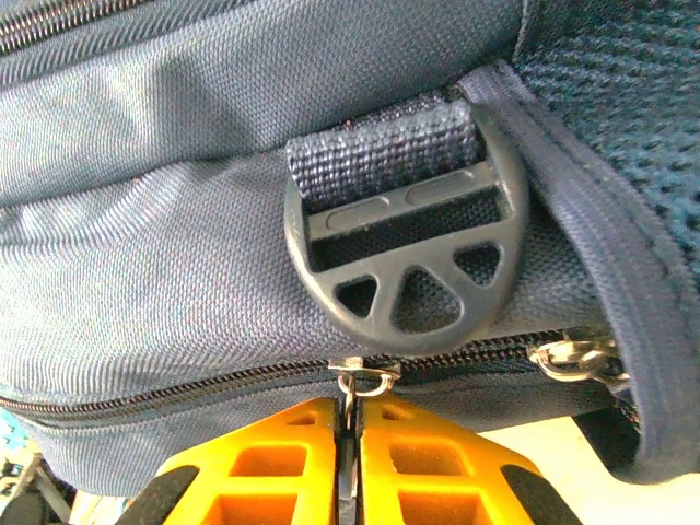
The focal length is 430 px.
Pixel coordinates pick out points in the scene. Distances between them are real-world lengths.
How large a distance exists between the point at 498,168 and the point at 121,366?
82 mm

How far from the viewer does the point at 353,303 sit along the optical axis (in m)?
0.07

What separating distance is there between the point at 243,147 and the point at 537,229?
0.07 m

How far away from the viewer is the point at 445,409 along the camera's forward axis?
99mm

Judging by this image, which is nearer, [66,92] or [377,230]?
[377,230]

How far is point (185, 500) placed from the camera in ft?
0.18

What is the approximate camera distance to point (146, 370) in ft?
0.29

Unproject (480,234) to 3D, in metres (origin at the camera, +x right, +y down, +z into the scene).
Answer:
(0.020, -0.004, 0.065)

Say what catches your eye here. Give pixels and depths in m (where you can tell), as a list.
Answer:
- bag (164, 241)
- black plastic buckle (405, 273): 0.065 m

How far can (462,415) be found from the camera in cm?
10.0

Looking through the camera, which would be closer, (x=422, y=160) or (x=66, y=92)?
(x=422, y=160)

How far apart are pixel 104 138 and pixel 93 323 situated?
4.4cm

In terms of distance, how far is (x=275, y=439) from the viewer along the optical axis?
7.2 centimetres

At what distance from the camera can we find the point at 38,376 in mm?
97

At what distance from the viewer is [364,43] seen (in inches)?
3.36

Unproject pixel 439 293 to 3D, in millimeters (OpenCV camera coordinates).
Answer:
(14, 5, 68)

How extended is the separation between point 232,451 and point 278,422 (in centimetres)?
1.1

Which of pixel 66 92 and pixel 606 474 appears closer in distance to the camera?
pixel 66 92
